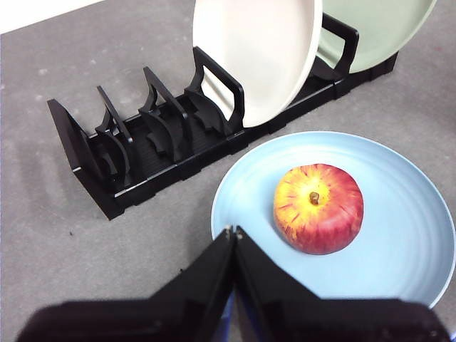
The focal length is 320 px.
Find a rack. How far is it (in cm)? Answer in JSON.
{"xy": [133, 157], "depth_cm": 30.6}
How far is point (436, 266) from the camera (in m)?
0.26
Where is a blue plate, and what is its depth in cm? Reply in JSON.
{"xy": [400, 256], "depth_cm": 27.1}
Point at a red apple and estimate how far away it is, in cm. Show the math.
Pixel: (318, 206)
Endpoints: (273, 209), (363, 209)
Size in the image = 363 - 273 = 90 px
True size ≈ 6.7 cm
Depth = focal length · true size / size in the image = 320 · 6.7 / 90 = 23.8 cm
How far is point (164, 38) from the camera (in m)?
0.55
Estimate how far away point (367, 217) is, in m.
0.29
